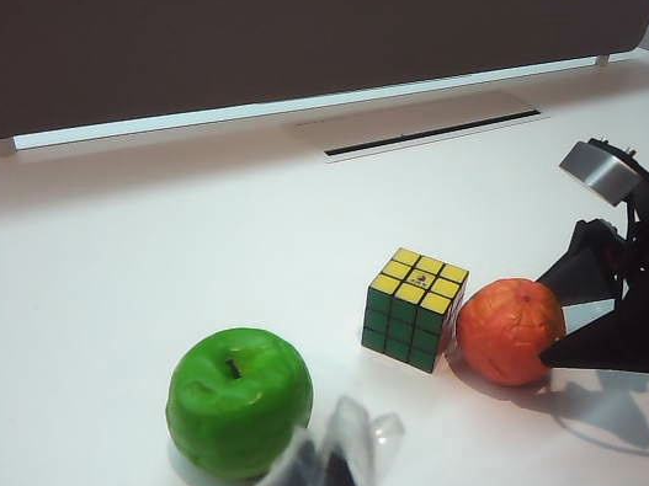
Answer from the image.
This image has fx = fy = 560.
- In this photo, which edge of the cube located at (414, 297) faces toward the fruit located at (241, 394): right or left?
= left
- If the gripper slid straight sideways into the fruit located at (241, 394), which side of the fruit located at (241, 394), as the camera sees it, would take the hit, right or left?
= right
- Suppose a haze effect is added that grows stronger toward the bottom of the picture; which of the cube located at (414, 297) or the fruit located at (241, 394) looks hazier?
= the fruit
